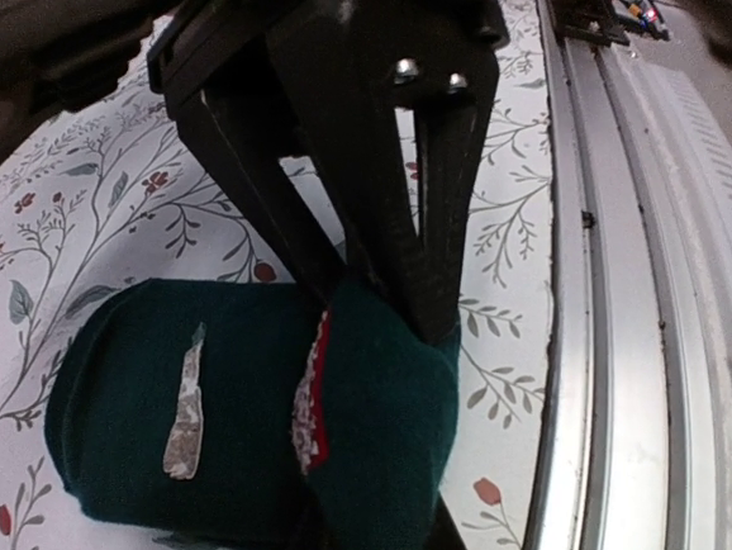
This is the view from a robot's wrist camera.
Work out which of the surface at x=360, y=188 and the metal rail near x=633, y=360 is closer to the camera.
A) the surface at x=360, y=188 B) the metal rail near x=633, y=360
A) the surface at x=360, y=188
In this picture, how far from the camera is the socks near x=228, y=423?
A) 6.1 inches B) 3.0 inches C) 4.3 inches
C) 4.3 inches
Pick the farther one: the surface at x=654, y=507 or the surface at x=3, y=355.
A) the surface at x=654, y=507 B) the surface at x=3, y=355
B) the surface at x=3, y=355
How far is it from the surface at x=681, y=335 over to the surface at x=371, y=549?
A) 5.2 inches B) 2.6 inches
A) 5.2 inches
What's the distance from my viewpoint to the surface at x=296, y=200?
A) 6.5 inches B) 2.6 inches C) 1.7 inches D) 4.2 inches
D) 4.2 inches
Which has the lower depth value, the surface at x=681, y=335 or the surface at x=95, y=508?
A) the surface at x=681, y=335 B) the surface at x=95, y=508
B) the surface at x=95, y=508
Tell me the distance from the camera to the surface at x=371, y=549.
A) 2.4 inches B) 1.1 inches C) 0.5 inches
A) 2.4 inches
